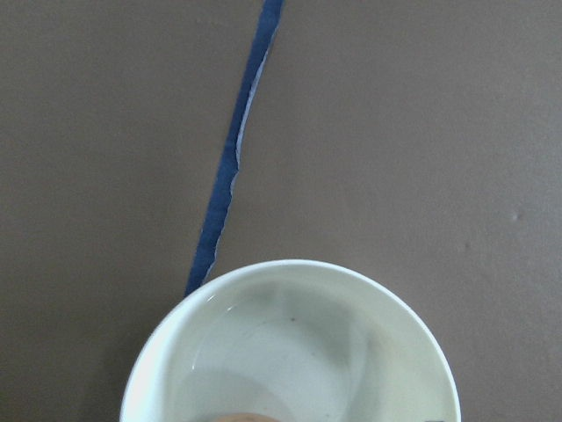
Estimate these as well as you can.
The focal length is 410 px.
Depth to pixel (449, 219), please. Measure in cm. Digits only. 20.1
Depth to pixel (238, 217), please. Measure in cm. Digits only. 19.7
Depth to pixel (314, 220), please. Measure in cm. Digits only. 19.9
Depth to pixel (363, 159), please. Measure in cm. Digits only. 20.1
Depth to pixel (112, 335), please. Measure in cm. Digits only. 19.2
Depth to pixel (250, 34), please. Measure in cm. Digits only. 20.2
